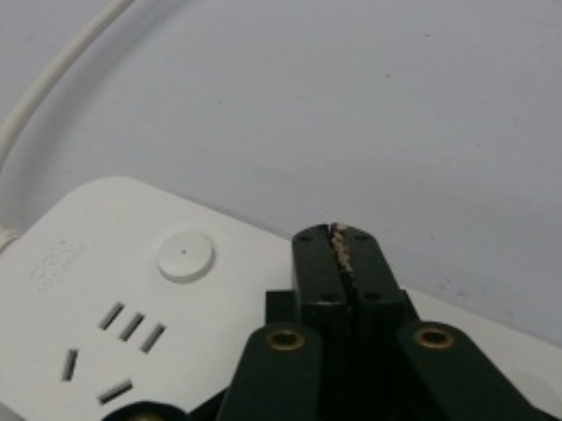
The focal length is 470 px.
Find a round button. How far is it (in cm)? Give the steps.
Position in the image: (186, 257)
Endpoints: (158, 256), (212, 256)
Size in pixels = 212 − 158 = 54 px
True size ≈ 1.4 cm
Depth = focal length × true size ÷ size in pixels = 470 × 1.4 ÷ 54 = 12.2 cm
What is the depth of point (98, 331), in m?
0.110
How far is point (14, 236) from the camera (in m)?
0.143
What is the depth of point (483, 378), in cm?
6.4
